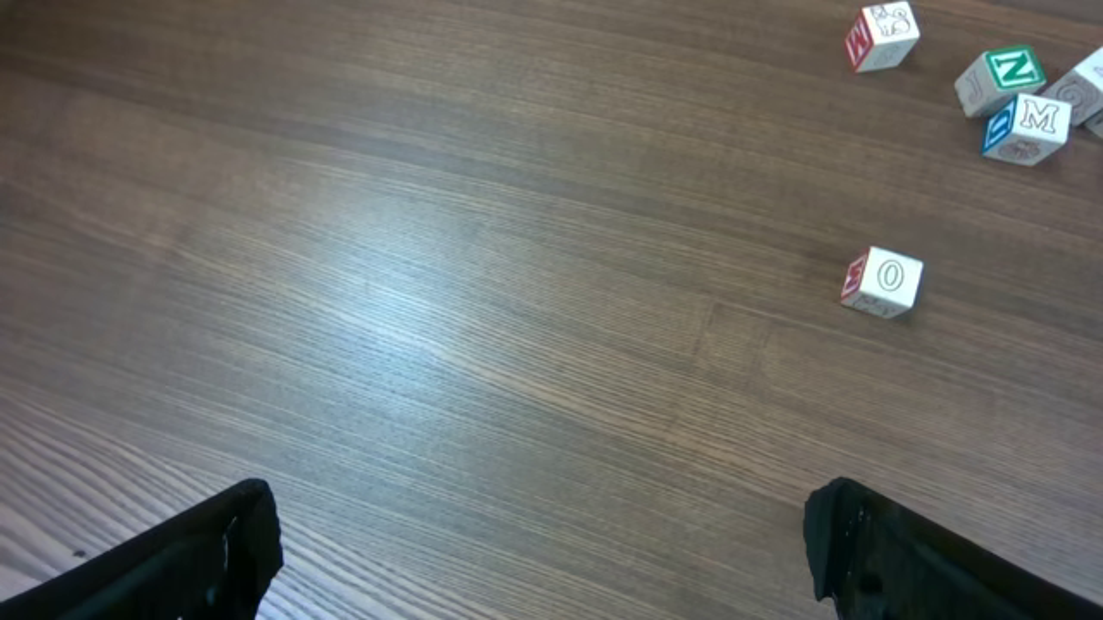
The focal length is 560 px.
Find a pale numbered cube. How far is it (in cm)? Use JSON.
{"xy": [1028, 126], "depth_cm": 35.3}
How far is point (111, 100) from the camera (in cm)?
43.9
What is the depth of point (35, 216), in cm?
41.3
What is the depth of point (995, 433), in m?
0.33
